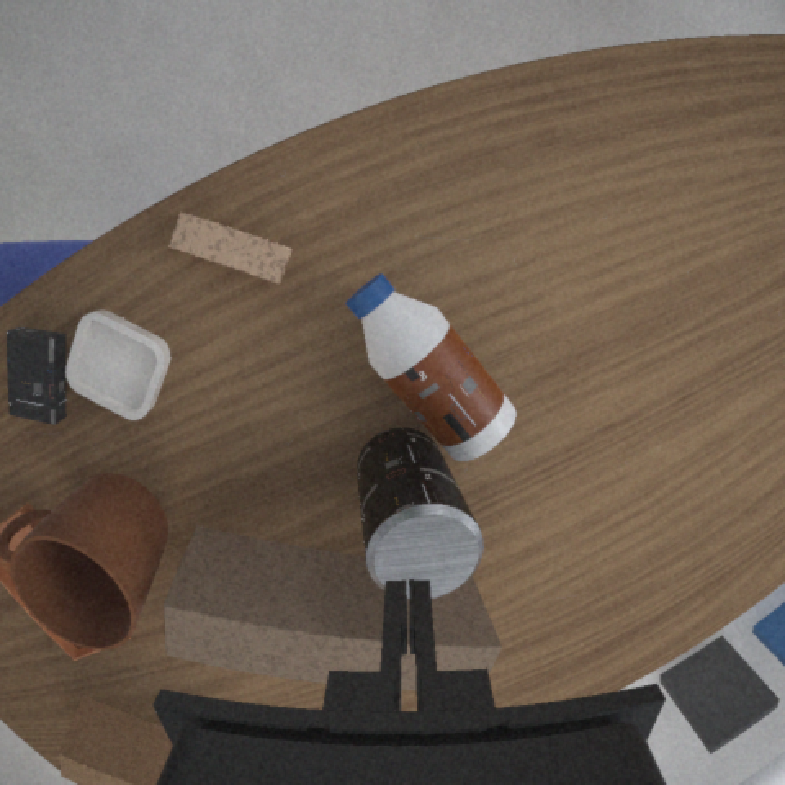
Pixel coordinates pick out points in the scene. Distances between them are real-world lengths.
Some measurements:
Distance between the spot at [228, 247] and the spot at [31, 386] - 18.8 cm
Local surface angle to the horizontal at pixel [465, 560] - 1 degree
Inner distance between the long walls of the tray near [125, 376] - 5.2 cm
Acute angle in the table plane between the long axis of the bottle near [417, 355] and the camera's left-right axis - 51 degrees
